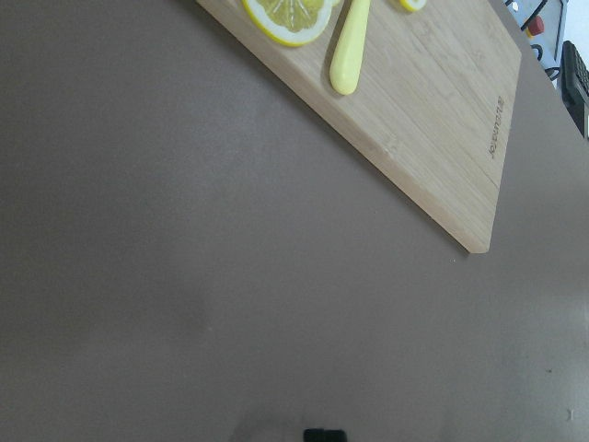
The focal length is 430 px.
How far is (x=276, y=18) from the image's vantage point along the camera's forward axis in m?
0.232

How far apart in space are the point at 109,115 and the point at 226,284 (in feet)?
0.319

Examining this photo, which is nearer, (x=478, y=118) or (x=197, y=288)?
(x=197, y=288)

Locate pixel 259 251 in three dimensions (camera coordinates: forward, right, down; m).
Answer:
(0.236, -0.020, 0.016)

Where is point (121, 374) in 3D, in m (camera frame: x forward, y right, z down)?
(0.184, -0.074, 0.065)

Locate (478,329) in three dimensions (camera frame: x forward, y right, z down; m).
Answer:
(0.372, 0.159, 0.092)

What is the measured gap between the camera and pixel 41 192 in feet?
0.565

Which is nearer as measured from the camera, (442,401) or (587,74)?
(442,401)

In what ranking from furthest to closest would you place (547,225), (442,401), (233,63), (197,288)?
(547,225) → (442,401) → (233,63) → (197,288)

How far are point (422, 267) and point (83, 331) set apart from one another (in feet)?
0.793

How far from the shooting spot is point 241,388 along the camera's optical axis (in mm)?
220

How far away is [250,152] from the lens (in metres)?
0.239

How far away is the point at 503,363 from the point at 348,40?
1.043 ft

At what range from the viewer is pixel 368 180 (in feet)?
0.986

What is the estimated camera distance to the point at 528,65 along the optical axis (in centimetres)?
51.1

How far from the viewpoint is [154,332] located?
194 millimetres

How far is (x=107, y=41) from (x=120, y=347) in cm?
13.7

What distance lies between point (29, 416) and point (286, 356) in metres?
0.124

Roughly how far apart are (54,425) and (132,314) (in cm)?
5.0

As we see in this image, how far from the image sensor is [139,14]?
0.678 ft

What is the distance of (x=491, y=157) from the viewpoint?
1.262 feet

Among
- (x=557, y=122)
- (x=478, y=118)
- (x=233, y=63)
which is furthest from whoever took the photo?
(x=557, y=122)

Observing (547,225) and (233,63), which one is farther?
(547,225)
